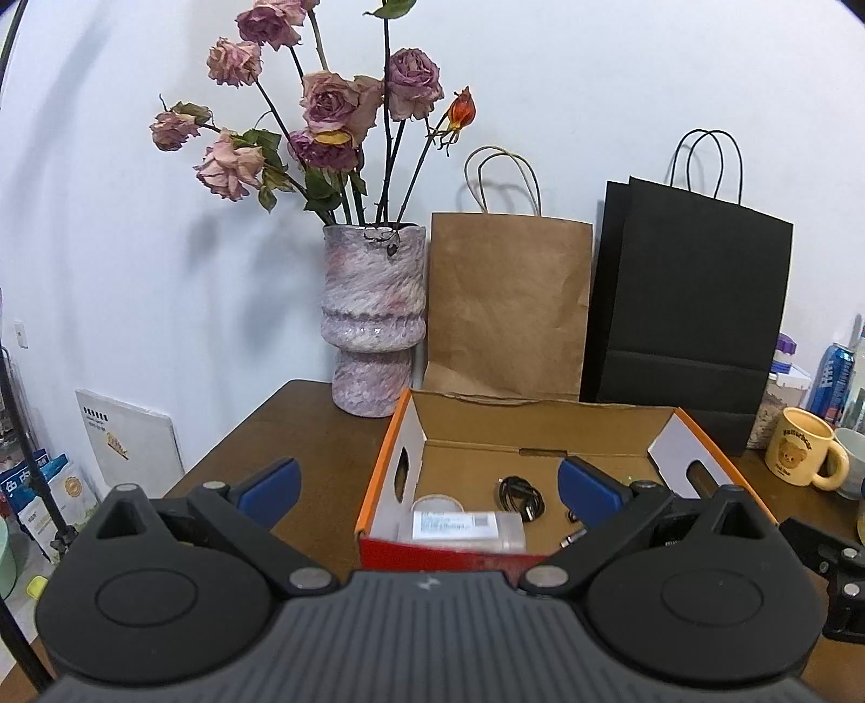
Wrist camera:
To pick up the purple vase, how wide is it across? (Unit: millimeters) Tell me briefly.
The span of the purple vase from edge to edge is 126 millimeters.
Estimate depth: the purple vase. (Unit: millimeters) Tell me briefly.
Measured from the camera, the purple vase is 449 millimeters away.
